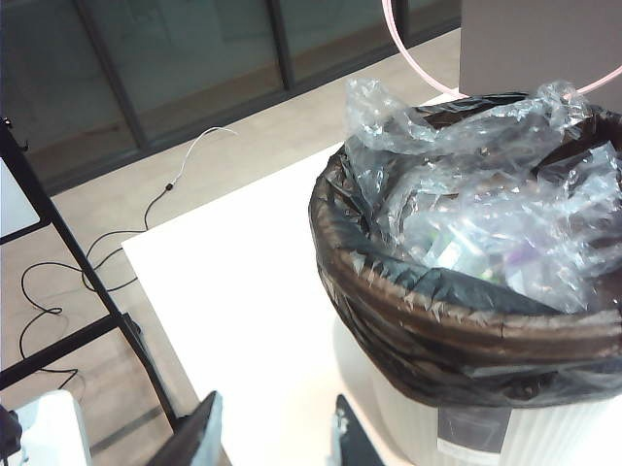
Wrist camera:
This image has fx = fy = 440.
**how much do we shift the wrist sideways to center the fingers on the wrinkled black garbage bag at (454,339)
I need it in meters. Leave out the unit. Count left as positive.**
-0.072

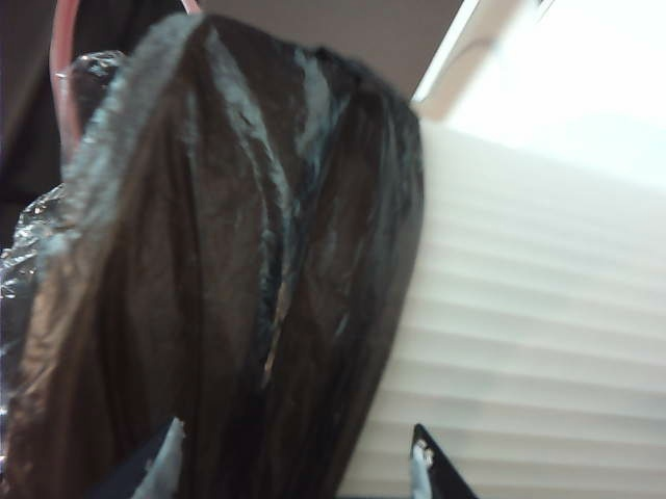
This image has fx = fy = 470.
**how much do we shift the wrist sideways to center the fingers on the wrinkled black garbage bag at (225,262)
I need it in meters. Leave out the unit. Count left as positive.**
0.023

